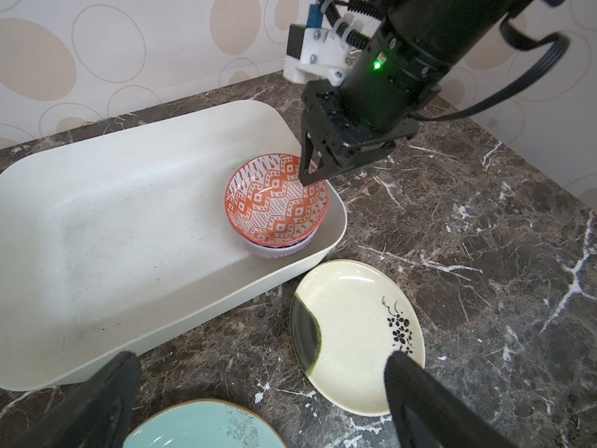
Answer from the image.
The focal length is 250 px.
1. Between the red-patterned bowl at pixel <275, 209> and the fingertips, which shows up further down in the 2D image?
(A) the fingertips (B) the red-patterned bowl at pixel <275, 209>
(A) the fingertips
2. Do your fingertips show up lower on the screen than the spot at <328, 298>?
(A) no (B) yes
(B) yes
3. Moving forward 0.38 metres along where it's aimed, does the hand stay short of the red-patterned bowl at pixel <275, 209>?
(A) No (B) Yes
(A) No
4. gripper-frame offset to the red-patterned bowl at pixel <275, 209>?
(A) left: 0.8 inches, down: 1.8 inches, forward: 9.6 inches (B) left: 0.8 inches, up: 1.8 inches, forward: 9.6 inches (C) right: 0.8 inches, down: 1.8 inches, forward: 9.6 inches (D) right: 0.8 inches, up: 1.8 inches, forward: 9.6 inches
(C) right: 0.8 inches, down: 1.8 inches, forward: 9.6 inches
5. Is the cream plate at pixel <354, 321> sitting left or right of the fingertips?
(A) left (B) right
(B) right
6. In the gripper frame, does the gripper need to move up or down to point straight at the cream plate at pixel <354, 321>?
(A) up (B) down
(B) down
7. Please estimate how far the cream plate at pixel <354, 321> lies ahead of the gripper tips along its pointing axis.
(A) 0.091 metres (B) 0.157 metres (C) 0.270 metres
(B) 0.157 metres
